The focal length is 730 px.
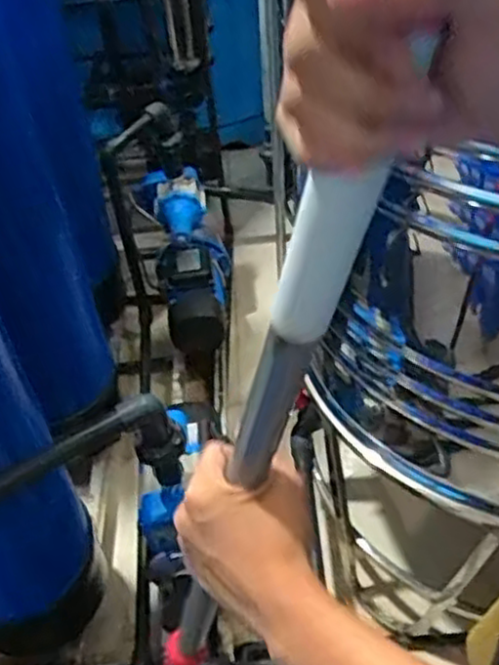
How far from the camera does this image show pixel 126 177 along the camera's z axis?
2.034 metres

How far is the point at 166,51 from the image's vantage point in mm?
1814

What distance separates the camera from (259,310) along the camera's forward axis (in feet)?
6.301

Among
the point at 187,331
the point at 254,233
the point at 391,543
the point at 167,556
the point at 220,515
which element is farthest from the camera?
the point at 254,233

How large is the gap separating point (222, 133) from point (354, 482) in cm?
120.9

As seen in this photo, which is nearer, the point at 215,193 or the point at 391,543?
the point at 391,543

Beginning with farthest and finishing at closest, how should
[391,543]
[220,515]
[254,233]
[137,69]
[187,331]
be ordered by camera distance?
[254,233] > [137,69] > [187,331] > [391,543] > [220,515]

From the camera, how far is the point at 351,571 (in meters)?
1.344

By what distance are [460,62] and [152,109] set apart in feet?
4.411

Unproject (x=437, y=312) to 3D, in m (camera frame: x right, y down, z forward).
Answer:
(0.251, -0.026, 0.980)

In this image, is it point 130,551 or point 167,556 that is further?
point 130,551

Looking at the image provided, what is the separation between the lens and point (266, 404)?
0.381 metres

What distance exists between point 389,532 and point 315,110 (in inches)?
51.31

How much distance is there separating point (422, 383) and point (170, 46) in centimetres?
120.4

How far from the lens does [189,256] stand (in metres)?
1.605

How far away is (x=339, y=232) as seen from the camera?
300 millimetres

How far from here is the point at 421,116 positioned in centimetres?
24.4

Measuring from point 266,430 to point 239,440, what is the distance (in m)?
0.025

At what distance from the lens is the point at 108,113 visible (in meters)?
1.883

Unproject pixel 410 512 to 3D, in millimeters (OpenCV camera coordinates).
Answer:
(318, 355, 1451)

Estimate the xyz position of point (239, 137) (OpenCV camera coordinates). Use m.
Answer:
(-0.032, -0.619, 2.312)

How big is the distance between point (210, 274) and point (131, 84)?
628mm
